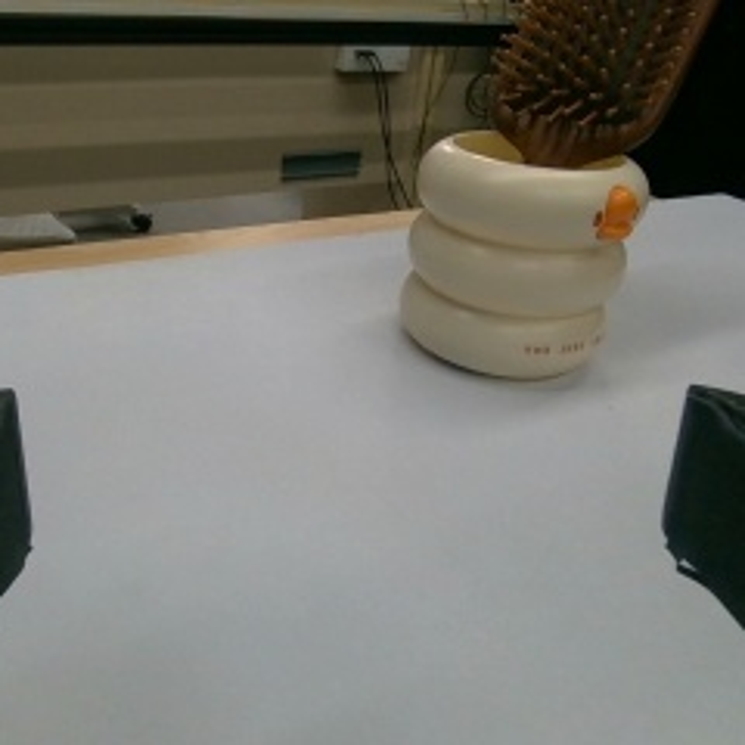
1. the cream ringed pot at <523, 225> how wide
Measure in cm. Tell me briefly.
9.8 centimetres or so.
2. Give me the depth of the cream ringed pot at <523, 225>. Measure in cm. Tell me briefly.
Somewhere near 28.2 centimetres.
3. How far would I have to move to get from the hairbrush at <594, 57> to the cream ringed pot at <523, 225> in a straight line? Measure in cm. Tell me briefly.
Somewhere around 8.3 centimetres.
